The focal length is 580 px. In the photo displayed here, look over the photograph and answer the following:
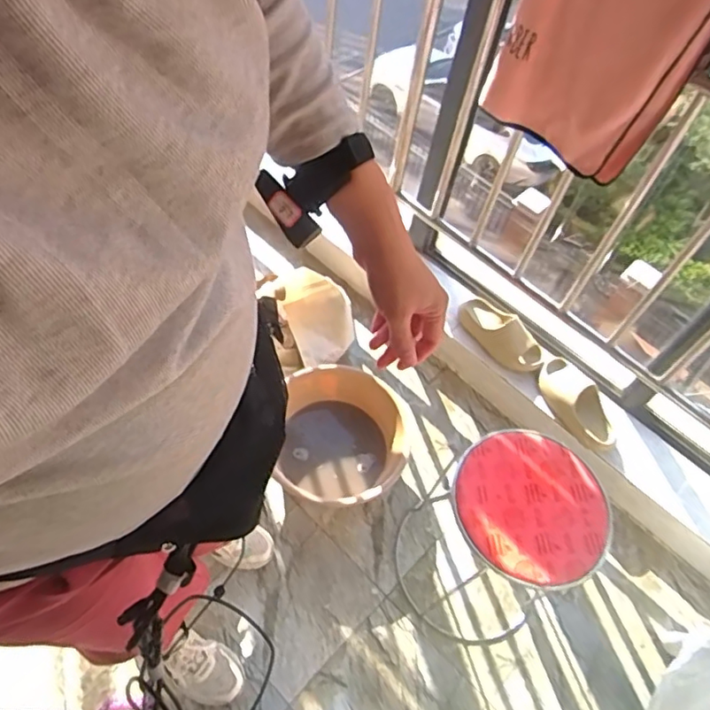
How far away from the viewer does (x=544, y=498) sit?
40.75 inches

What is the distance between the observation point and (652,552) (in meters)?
1.387

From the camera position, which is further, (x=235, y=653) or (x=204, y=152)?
(x=235, y=653)

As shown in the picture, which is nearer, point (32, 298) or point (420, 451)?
point (32, 298)

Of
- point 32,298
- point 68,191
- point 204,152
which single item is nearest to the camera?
point 32,298

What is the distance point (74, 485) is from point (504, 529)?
0.837 metres

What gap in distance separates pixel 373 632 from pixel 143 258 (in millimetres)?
1226

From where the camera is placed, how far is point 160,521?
465mm

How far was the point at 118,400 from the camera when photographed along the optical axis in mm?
272

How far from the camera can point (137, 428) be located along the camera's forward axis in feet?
1.026

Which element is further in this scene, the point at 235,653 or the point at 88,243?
the point at 235,653

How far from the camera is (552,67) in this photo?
1.028 metres

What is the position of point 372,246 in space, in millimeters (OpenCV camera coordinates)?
(14, -90, 485)

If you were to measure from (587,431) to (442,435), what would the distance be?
1.177 feet

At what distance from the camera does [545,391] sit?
149.8 cm

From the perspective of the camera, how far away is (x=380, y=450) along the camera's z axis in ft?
4.960

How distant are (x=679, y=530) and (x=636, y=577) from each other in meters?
0.151

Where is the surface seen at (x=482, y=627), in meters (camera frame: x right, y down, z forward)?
(0.281, 0.599, 1.282)

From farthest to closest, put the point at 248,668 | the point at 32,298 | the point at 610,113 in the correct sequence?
the point at 248,668 > the point at 610,113 > the point at 32,298

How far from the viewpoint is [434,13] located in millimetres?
1225

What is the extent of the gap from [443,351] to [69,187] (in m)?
1.501

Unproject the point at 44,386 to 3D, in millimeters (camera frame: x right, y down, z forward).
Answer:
(-108, 11, 203)

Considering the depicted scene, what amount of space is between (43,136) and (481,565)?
1.349 m
